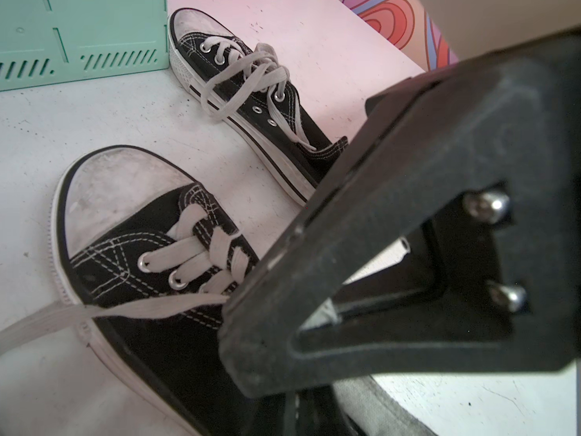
Q: alignment move for the mint-green plastic file organiser at [20, 27]?
[1] right 18cm; down 10cm [2] left 18cm; up 10cm [3] right 18cm; up 10cm [4] left 18cm; down 10cm
A: 2
Q: Compute the distance along the gripper's forward axis from the finger tips to the mint-green plastic file organiser at [20, 27].
[1] 25cm [2] 14cm [3] 46cm
A: 2
